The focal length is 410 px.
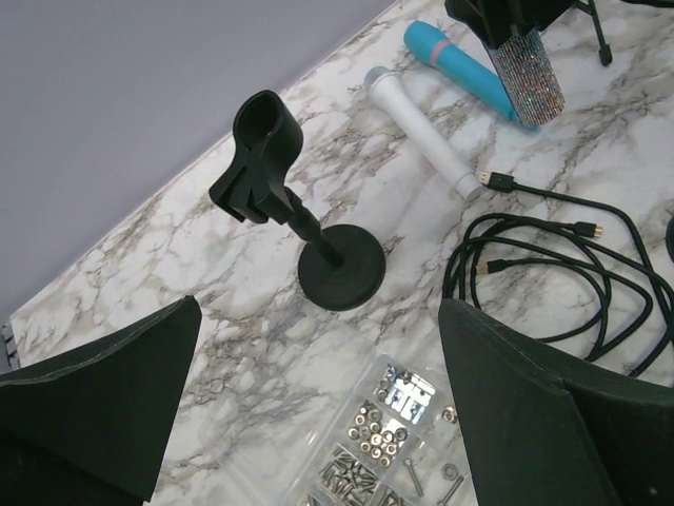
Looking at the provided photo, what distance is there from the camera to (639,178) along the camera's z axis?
17.56 inches

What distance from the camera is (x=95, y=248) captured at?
657 millimetres

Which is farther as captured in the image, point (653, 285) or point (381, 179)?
point (381, 179)

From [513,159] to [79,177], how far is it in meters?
0.585

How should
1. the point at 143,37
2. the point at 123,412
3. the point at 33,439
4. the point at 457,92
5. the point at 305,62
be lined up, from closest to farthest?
1. the point at 33,439
2. the point at 123,412
3. the point at 143,37
4. the point at 457,92
5. the point at 305,62

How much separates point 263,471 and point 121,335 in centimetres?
40.7

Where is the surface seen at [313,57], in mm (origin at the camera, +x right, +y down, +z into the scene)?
(-43, -323, 661)

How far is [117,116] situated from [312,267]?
1.103 feet

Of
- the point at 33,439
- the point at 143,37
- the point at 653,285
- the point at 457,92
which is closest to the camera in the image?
the point at 33,439

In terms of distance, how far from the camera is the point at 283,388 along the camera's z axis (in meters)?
0.477

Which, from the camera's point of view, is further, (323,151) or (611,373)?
(323,151)

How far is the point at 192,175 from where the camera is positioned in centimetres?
65.0

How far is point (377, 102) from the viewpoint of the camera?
1.841 feet

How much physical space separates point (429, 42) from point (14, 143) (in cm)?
54.6

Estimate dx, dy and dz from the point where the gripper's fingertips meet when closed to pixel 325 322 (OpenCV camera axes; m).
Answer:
(-0.010, 0.057, 0.343)

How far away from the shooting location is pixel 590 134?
481mm

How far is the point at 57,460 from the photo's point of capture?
0.072 metres

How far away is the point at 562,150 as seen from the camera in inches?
19.05

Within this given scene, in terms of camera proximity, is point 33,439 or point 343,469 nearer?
point 33,439

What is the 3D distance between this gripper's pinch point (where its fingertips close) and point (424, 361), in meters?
0.323

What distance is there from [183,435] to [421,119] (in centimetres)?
48.7

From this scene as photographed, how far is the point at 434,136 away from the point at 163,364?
46.2 cm

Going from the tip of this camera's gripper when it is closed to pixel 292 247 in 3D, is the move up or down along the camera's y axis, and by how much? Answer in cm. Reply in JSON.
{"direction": "up", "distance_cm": 3.3}

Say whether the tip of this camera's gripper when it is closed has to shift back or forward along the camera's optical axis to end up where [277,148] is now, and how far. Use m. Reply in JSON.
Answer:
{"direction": "forward", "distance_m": 0.163}

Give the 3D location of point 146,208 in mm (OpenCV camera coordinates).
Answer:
(-307, -79, 654)

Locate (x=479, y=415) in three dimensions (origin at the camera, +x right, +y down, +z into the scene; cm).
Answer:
(3.7, 4.2, 11.0)

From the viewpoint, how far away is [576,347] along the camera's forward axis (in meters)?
0.404
